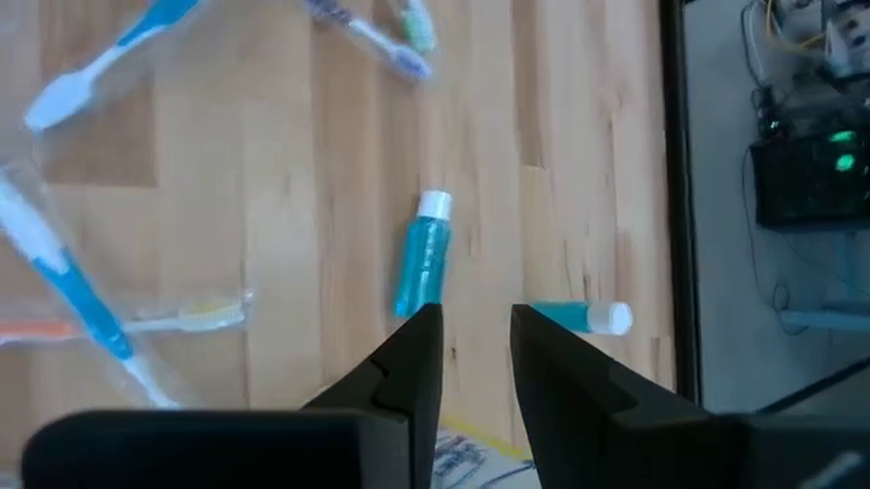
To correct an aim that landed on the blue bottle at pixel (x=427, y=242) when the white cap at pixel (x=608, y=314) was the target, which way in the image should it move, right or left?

right

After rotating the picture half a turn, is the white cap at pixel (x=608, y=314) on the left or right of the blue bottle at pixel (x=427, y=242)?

left

